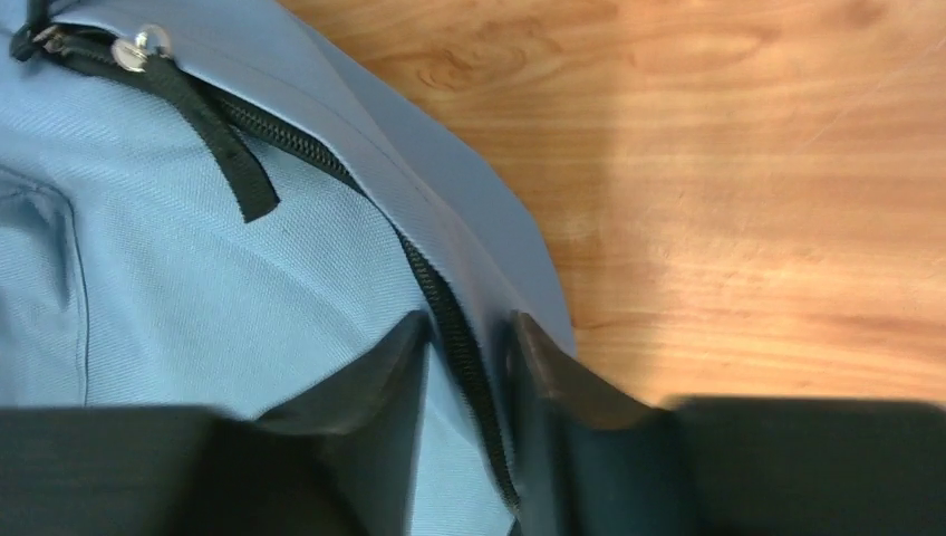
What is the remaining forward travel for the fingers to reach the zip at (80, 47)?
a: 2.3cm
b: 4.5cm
b: 4.5cm
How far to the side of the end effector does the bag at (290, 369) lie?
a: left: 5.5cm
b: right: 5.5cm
a: left: 5.5cm
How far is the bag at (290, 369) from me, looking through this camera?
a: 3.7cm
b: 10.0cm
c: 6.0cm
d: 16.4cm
d: 16.4cm
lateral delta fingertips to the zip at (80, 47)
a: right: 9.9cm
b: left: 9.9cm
b: left: 9.9cm
